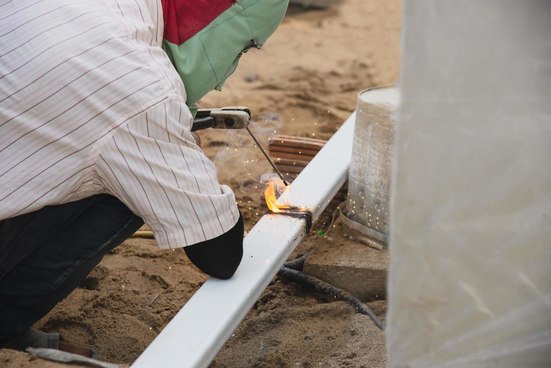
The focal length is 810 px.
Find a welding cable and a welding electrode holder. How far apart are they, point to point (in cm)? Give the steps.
Welding cable: at (325, 287), depth ≈ 188.4 cm
Welding electrode holder: at (222, 118), depth ≈ 183.9 cm
Offset in the image plane ≈ 45.8 cm
Depth offset = 188.4 − 183.9 = 4.5 cm
Distance = √(offset in the image plane² + depth offset²) = √(45.8² + 4.5²) = 46.0 cm
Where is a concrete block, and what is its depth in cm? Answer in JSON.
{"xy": [348, 266], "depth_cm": 189.6}
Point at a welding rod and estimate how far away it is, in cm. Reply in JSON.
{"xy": [267, 156], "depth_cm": 191.8}
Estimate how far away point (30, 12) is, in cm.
142.8
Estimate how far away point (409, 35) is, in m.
1.140
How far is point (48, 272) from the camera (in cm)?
158.3
